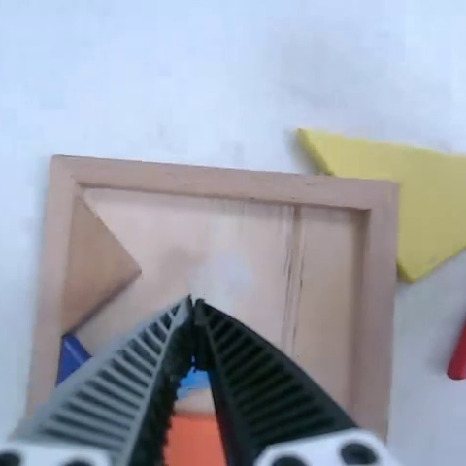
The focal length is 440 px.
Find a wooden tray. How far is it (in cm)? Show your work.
Pixel: (291, 252)
Endpoints: (40, 284), (392, 309)
Size in the image = √((392 − 40)² + (309 − 284)²) = 353 px
True size ≈ 13.2 cm
Depth = focal length × true size ÷ size in the image = 440 × 13.2 ÷ 353 = 16.5 cm
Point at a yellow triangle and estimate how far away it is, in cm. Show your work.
Pixel: (455, 196)
Endpoints: (398, 256), (417, 148)
Size in the image = √((417 − 398)² + (256 − 148)²) = 110 px
True size ≈ 4.2 cm
Depth = focal length × true size ÷ size in the image = 440 × 4.2 ÷ 110 = 16.8 cm
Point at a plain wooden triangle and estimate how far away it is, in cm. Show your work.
Pixel: (101, 267)
Endpoints: (68, 264), (139, 272)
Size in the image = √((139 − 68)² + (272 − 264)²) = 71 px
True size ≈ 2.8 cm
Depth = focal length × true size ÷ size in the image = 440 × 2.8 ÷ 71 = 17.4 cm
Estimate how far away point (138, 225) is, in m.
0.169
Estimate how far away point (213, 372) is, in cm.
10.6
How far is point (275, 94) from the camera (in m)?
0.174
